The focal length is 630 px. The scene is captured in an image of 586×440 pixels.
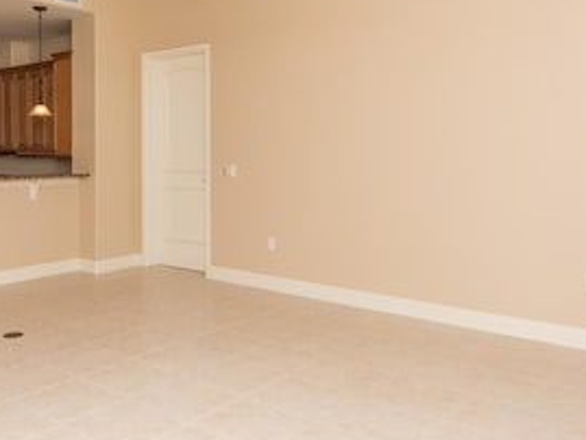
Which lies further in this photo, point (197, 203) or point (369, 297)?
point (197, 203)

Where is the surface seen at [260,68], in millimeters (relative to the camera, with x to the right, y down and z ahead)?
(-315, -1390, 5732)

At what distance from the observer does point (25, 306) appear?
16.3 ft

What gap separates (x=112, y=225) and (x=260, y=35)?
2478mm

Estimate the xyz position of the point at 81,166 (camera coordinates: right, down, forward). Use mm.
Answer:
(-2232, -560, 6381)

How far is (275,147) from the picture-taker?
5.73m

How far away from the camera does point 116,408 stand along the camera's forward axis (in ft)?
10.3

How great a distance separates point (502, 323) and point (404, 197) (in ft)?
3.54

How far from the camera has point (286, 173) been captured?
18.7 ft

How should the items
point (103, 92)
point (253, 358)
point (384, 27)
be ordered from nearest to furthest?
point (253, 358) < point (384, 27) < point (103, 92)

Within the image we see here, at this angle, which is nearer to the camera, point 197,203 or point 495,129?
point 495,129

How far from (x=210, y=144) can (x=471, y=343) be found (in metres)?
2.93

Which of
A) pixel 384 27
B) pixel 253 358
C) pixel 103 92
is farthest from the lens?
pixel 103 92

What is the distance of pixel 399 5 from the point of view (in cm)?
495

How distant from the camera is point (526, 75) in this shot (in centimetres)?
456

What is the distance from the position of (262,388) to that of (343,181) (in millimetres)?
2291

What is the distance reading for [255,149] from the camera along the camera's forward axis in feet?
19.2

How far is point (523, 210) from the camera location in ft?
15.3

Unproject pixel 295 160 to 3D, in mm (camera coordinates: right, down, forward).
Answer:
(-13, -539, 5636)

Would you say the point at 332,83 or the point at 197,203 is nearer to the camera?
the point at 332,83

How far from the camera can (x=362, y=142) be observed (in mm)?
5260

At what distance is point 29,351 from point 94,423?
1201 mm

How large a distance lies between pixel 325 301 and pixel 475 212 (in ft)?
4.69
